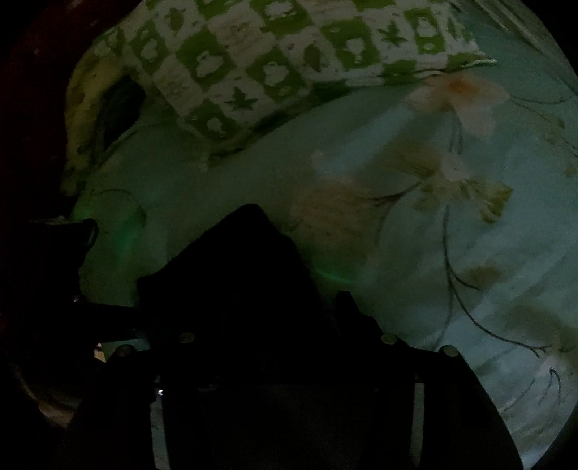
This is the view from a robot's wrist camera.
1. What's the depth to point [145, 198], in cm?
approximately 20 cm
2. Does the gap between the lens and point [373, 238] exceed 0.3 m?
nope
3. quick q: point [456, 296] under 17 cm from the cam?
yep
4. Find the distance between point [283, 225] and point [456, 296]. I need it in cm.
approximately 11 cm
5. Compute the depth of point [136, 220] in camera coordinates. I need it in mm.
approximately 201 mm
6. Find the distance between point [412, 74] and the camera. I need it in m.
approximately 0.12 m
